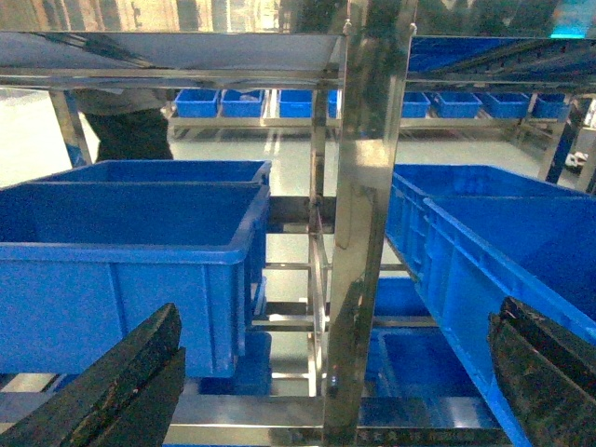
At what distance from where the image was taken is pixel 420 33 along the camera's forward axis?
0.222m

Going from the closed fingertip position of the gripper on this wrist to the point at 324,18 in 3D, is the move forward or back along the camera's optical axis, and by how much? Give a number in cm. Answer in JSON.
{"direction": "forward", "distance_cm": 11.5}

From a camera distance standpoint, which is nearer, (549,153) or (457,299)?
(457,299)

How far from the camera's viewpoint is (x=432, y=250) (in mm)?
579

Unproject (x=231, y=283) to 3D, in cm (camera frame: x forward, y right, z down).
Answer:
(41.0, -8.1, 5.5)

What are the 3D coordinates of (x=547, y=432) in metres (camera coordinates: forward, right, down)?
(0.080, 0.051, 0.043)

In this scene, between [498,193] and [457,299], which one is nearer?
[457,299]

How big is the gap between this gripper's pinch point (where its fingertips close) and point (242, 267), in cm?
34.2

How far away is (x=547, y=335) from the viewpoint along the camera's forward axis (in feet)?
0.266

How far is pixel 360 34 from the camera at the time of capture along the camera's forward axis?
0.218 m

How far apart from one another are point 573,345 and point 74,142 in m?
1.159

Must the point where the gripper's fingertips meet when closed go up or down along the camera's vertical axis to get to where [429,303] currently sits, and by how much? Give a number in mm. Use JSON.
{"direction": "down", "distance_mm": 81}

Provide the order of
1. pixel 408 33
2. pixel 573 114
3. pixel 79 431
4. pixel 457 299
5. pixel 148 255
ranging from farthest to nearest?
pixel 573 114, pixel 457 299, pixel 148 255, pixel 408 33, pixel 79 431

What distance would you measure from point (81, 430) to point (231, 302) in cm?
35.7

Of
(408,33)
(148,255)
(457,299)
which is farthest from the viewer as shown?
(457,299)

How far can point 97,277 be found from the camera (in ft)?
1.325

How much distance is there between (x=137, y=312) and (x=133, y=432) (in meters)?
0.380

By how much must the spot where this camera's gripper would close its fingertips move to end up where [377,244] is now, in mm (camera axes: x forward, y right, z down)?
(189, 46, -14)

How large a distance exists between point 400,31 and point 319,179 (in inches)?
32.37

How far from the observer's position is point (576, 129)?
3.181 feet

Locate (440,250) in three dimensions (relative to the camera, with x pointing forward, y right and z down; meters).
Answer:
(0.554, 0.198, 0.027)

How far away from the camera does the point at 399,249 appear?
0.744m

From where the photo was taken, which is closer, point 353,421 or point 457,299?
point 353,421

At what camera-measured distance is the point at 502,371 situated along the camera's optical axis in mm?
97

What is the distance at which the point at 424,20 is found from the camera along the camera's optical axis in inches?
8.55

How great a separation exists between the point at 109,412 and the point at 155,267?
1.134 feet

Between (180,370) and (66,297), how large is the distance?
39.4cm
